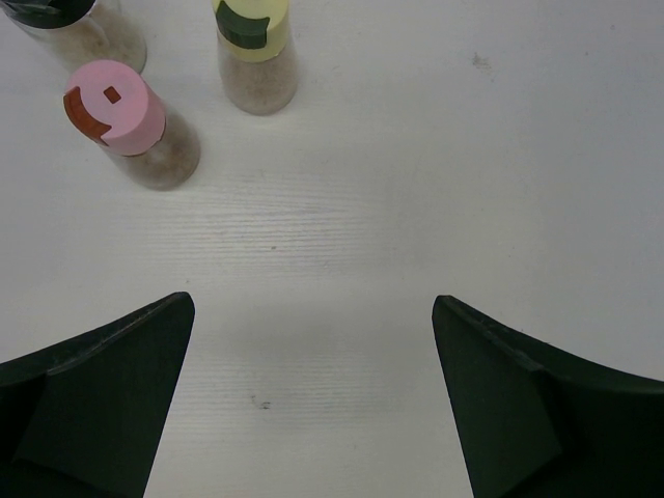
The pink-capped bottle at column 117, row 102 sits 23 centimetres from the camera.
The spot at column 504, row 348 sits 9 centimetres from the camera.
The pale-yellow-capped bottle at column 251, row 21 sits 24 centimetres from the camera.
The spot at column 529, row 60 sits 37 centimetres from the camera.
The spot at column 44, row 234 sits 32 centimetres from the camera.
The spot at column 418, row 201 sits 35 centimetres from the camera.
